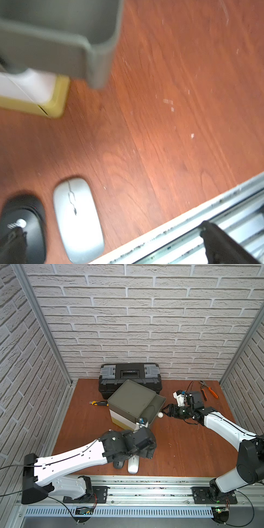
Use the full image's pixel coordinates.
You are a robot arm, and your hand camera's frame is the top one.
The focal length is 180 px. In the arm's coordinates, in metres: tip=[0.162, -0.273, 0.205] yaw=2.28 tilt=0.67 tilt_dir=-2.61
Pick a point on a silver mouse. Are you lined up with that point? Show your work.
Silver mouse: at (77, 222)
Going straight down, the gripper lands at: (99, 185)
Error right in the image: about -0.030 m
Error up in the image: about -0.043 m
Image right, in the arm's axes = (cos(yaw), sin(yaw)) = (cos(2.28), sin(2.28)) = (-0.651, 0.759)
Image up, in the arm's axes = (-sin(yaw), cos(yaw)) = (-0.759, -0.651)
Move = error right * image right + error up * image up = -0.030 * (-0.651, 0.759) + (-0.043) * (-0.759, -0.651) = (0.052, 0.005) m
New position = tip + move = (0.162, -0.273) + (0.052, 0.005) = (0.214, -0.268) m
Distance to move = sqrt(0.052^2 + 0.005^2) = 0.052 m
Lined up (within 0.02 m)? 0.052 >= 0.02, so no
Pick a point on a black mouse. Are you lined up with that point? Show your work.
Black mouse: at (33, 213)
Going straight down, the gripper lands at: (99, 185)
Error right in the image: about -0.089 m
Error up in the image: about -0.029 m
Image right, in the arm's axes = (cos(yaw), sin(yaw)) = (cos(2.28), sin(2.28)) = (-0.651, 0.759)
Image up, in the arm's axes = (-sin(yaw), cos(yaw)) = (-0.759, -0.651)
Move = error right * image right + error up * image up = -0.089 * (-0.651, 0.759) + (-0.029) * (-0.759, -0.651) = (0.080, -0.049) m
New position = tip + move = (0.162, -0.273) + (0.080, -0.049) = (0.242, -0.322) m
Distance to move = sqrt(0.080^2 + (-0.049)^2) = 0.094 m
Lined up (within 0.02 m)? 0.094 >= 0.02, so no
